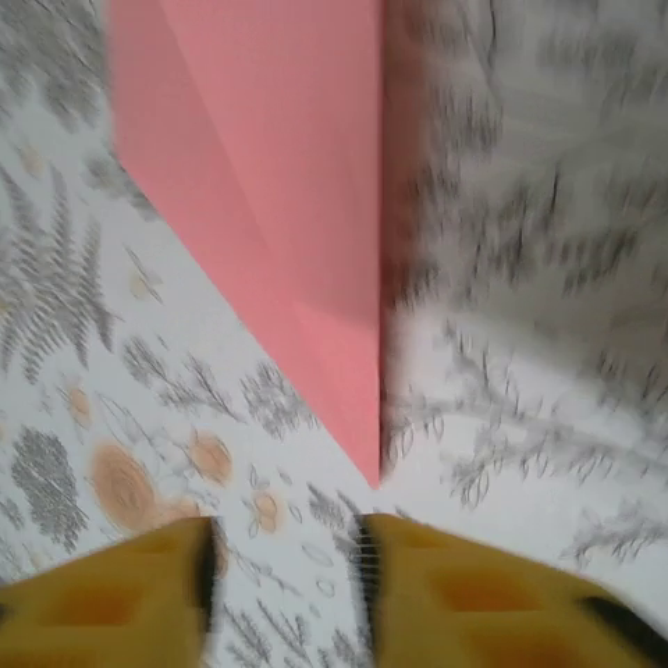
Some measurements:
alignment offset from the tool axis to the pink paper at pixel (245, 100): 0.010 metres to the left, 0.067 metres up.
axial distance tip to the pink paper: 0.079 metres.
